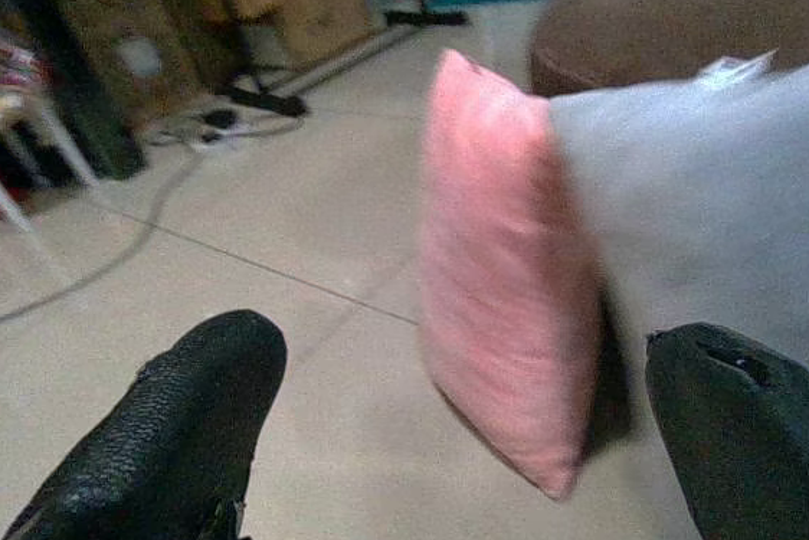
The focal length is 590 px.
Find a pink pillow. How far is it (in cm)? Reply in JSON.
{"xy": [507, 258], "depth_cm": 46.3}
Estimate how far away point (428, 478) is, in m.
0.641
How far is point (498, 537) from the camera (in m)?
0.575
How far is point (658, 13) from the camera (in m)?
0.426
